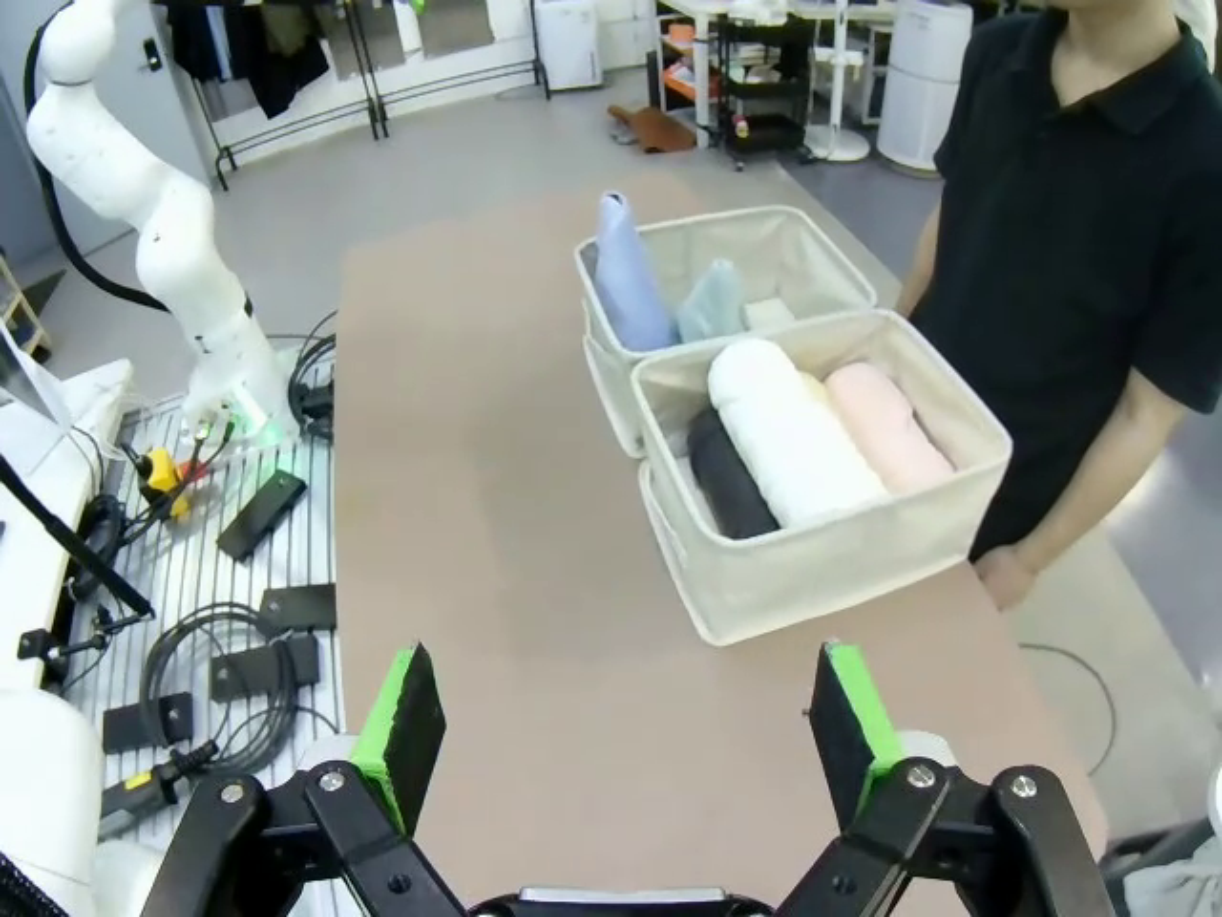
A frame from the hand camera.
How wide do my fingers need to spread to hold the white roll @ (808, 469)? I need it in cm.
Answer:
8.5 centimetres
Give me the range from the camera to the pink towel @ (875, 411). I need it in cm.
Answer:
It's roughly 63.6 centimetres from the lens.
I'd like the distance from the camera to the white roll @ (808, 469). I need it in cm.
Answer:
The camera is 52.2 centimetres from the white roll @ (808, 469).
Give the 3D distance separating the white roll @ (808, 469) and the pink towel @ (875, 411). I need it in cm.
Answer:
I'd say 16.3 centimetres.
